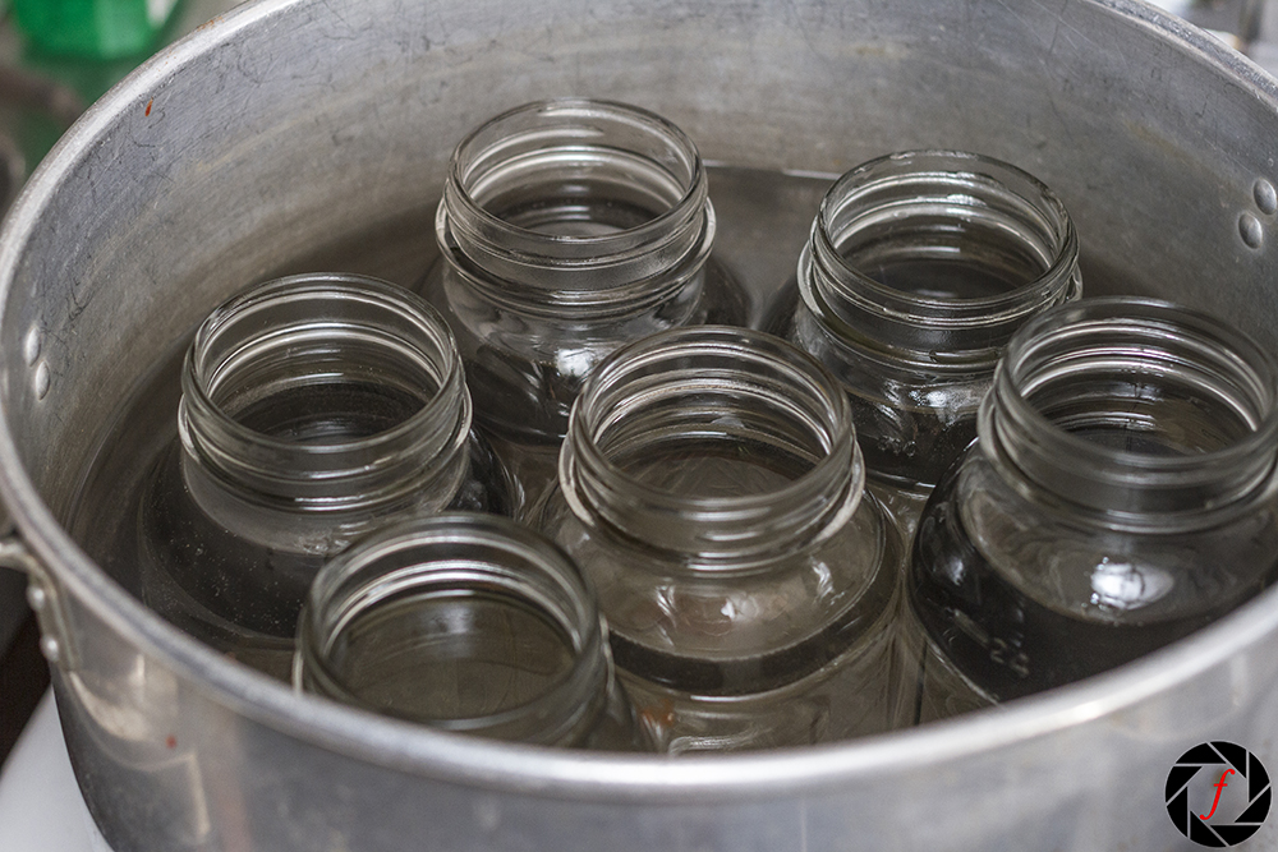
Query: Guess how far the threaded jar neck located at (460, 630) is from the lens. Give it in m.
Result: 0.501
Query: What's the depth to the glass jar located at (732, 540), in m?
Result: 0.485
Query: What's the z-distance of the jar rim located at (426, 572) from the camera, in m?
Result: 0.490
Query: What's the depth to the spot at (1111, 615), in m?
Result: 0.500
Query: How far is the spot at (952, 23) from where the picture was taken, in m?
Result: 0.637
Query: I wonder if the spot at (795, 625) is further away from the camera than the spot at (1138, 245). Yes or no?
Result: No
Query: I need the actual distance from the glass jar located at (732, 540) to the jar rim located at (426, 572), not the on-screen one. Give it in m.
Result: 0.072
